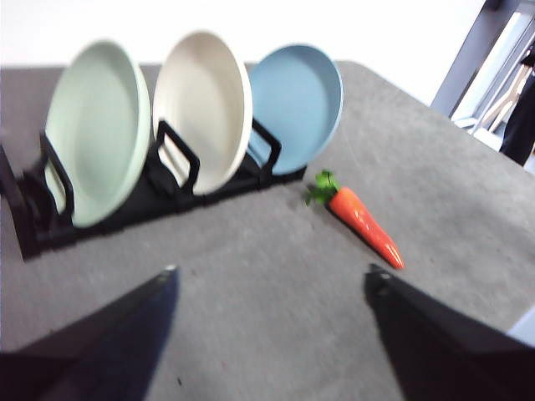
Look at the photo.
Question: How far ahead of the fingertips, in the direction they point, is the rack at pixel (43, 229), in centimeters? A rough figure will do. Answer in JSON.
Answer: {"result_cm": 27}

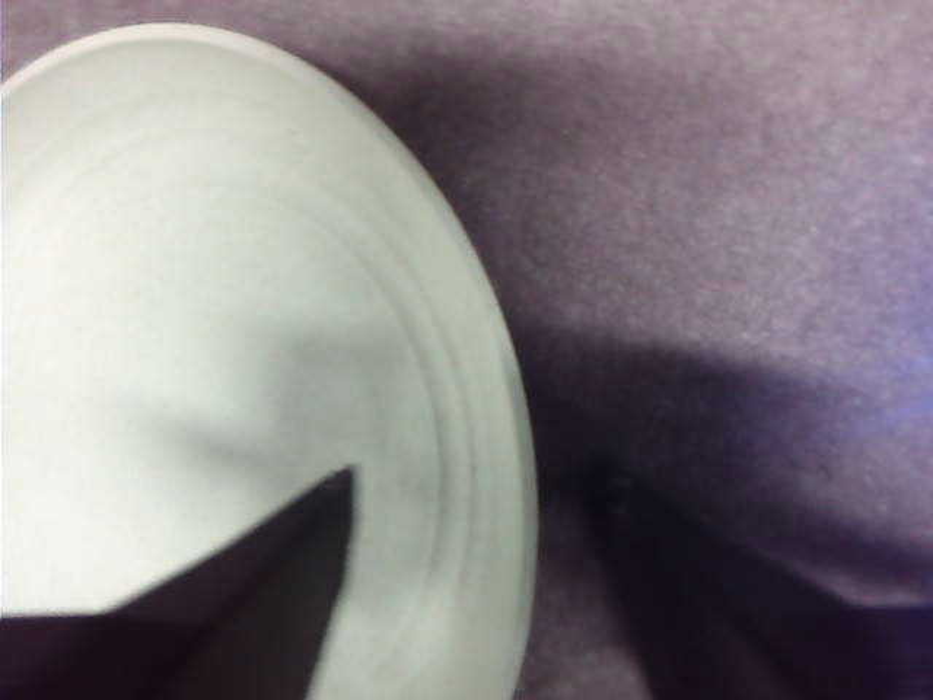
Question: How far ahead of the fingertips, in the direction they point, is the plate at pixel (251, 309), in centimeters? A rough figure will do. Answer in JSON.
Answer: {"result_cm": 3}

